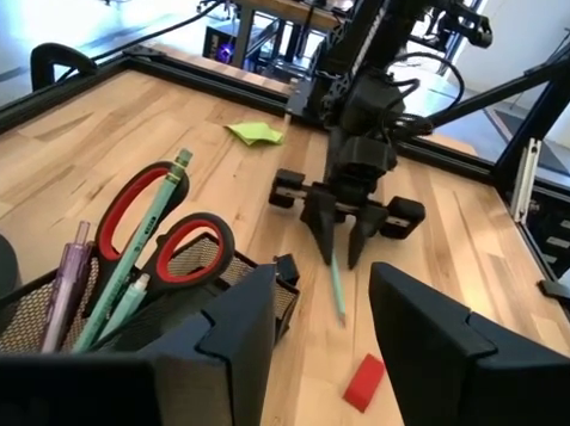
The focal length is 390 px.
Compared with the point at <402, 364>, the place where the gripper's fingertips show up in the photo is higher.
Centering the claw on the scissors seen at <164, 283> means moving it 79 millimeters left and 52 millimeters down.
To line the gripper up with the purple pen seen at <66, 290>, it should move 130 millimeters left and 53 millimeters down.
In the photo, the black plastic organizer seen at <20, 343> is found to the left of the gripper.
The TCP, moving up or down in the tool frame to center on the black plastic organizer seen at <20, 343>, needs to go 93 millimeters down.
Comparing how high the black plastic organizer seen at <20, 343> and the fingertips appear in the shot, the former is lower.
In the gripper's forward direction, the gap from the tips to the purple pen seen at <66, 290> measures 83 millimeters.
